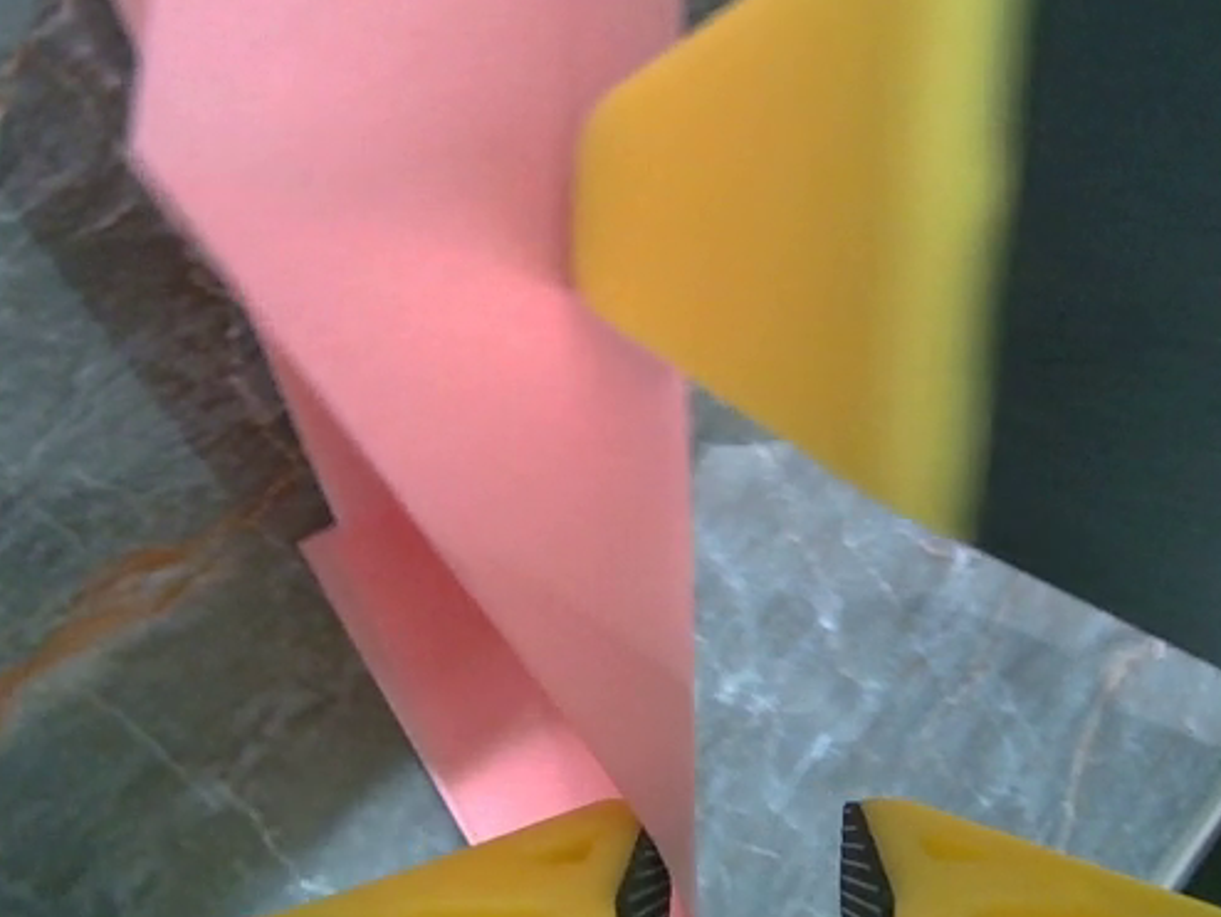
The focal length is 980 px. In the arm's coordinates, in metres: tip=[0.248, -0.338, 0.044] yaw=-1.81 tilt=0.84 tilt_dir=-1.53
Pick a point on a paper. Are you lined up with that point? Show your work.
Paper: at (376, 65)
Spot straight below the gripper: (598, 756)
Error right in the image: about -0.018 m
Error up in the image: about 0.072 m
Image right, in the arm's axes = (cos(yaw), sin(yaw)) = (cos(-1.81), sin(-1.81)) = (-0.237, -0.972)
Image up, in the arm's axes = (-sin(yaw), cos(yaw)) = (0.972, -0.237)
Move = error right * image right + error up * image up = -0.018 * (-0.237, -0.972) + 0.072 * (0.972, -0.237) = (0.074, 0.000) m
Target = tip + move = (0.248, -0.338) + (0.074, 0.000) = (0.322, -0.338) m
Distance to move = sqrt(0.074^2 + 0.000^2) = 0.074 m
Lined up (within 0.02 m)? 0.074 >= 0.02, so no
